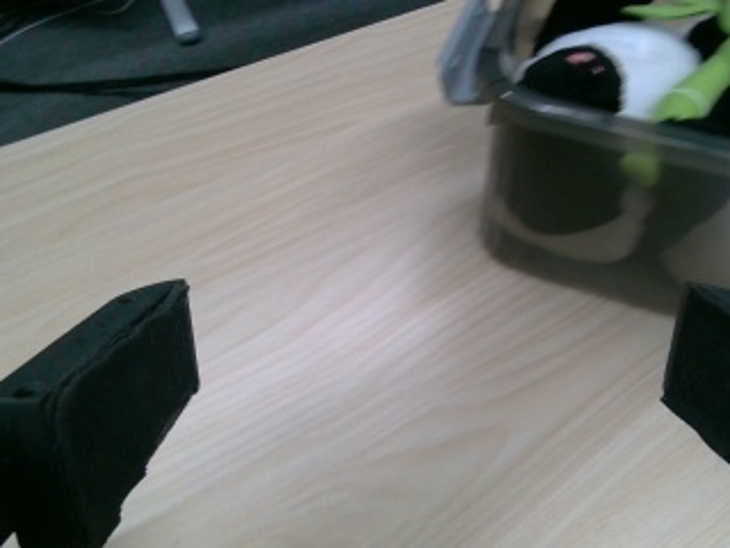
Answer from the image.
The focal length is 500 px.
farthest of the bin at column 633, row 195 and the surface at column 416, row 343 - The surface at column 416, row 343
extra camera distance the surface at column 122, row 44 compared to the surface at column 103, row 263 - 128 cm
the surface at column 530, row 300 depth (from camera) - 29 cm
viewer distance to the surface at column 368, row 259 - 31 cm
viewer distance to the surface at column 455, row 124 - 38 cm
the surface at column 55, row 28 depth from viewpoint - 166 cm
